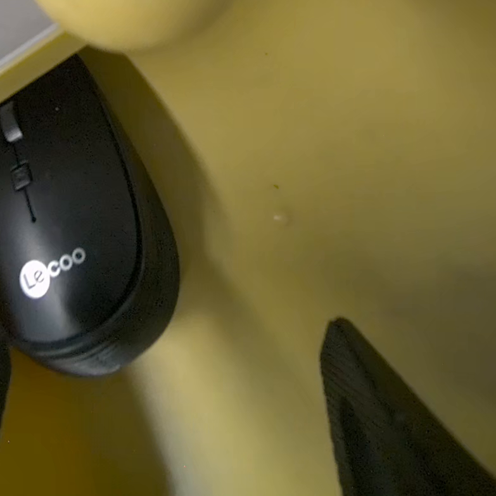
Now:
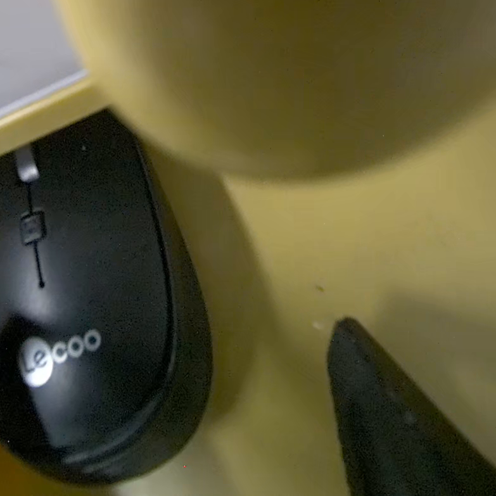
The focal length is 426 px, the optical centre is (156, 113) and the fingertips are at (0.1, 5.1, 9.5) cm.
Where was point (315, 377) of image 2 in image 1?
[277, 254]
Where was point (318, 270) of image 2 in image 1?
[273, 174]
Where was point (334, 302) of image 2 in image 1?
[290, 195]
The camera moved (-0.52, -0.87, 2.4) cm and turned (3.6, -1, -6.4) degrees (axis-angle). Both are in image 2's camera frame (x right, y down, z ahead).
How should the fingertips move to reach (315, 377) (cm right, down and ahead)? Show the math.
In image 1: (277, 254)
Lens distortion: small
With the camera's turn undone = (277, 254) rotated by (-3.6, 1, 6.4) degrees = (270, 299)
Shift in y = 299 − 377 = -78 px
Pixels from centre = 299 − 113 = 186 px
Depth = (focal length × move down − pixels from centre × move ahead) / shift = (426 × (-0.87) − 186 × 2.4) / (-78) = (-370.62 − 446.4) / (-78) = -817.02 / (-78) = 10.5 cm
Right of the camera ≈ 3.9 cm
Down from the camera ≈ 6.1 cm
Offset = (right, down, depth) − fingertips = (3.9, 6.1, 10.5) − (0.1, 5.1, 9.5) = (3.8, 1.0, 1.0) cm
Between the fingers? maybe
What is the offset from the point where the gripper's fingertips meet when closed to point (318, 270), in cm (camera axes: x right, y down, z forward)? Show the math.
In image 1: (273, 174)
Lens distortion: small, but non-square pixels can throw off triangulation
Depth by eye ≈ 11.2 cm
Right of the camera ≈ 4.3 cm
Down from the camera ≈ 3.9 cm
Offset = (right, down, depth) − fingertips = (4.3, 3.9, 11.2) − (0.1, 5.1, 9.5) = (4.2, -1.2, 1.7) cm
Between the fingers? no
